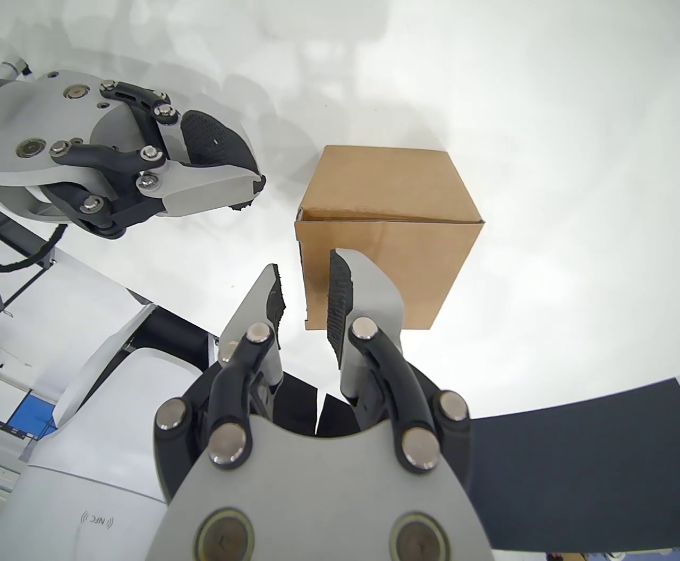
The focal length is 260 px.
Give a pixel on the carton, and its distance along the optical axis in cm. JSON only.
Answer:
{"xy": [394, 211], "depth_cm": 10.9}

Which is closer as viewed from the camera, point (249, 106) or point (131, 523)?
point (249, 106)

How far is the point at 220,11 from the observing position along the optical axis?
0.408ft

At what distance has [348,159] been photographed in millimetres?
143

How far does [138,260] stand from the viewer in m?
0.274

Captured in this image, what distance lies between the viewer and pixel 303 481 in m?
0.052

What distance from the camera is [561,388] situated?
356 millimetres

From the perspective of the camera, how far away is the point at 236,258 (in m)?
0.254

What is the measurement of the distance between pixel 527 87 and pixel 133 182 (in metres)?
0.207

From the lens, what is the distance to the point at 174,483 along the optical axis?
0.052 metres

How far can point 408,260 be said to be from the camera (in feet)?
0.384

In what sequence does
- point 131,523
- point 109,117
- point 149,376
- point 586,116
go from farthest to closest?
point 149,376 → point 131,523 → point 586,116 → point 109,117

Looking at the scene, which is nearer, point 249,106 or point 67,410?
point 249,106

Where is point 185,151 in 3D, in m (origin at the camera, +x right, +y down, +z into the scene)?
(-0.074, -0.058, 0.127)

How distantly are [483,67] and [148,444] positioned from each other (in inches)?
21.54

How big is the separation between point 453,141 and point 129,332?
60.3 cm

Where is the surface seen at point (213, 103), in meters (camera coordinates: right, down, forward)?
(-0.074, -0.104, 0.157)

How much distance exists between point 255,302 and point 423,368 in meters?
0.343
